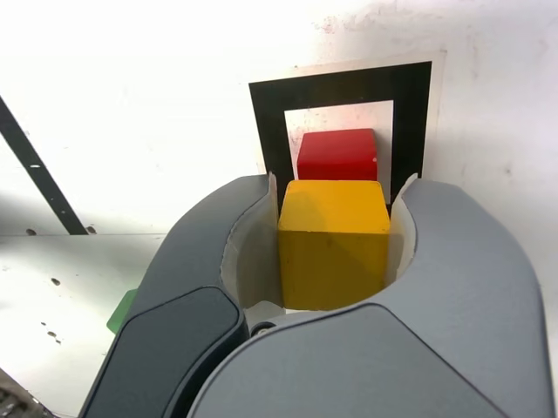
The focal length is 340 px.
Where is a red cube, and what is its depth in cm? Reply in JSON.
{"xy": [336, 153], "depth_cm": 17.6}
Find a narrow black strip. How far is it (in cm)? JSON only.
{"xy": [35, 165], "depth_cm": 25.7}
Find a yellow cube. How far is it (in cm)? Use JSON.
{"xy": [333, 244], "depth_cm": 11.6}
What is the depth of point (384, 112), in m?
0.19
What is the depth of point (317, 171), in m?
0.17
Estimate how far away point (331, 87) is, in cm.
18.8
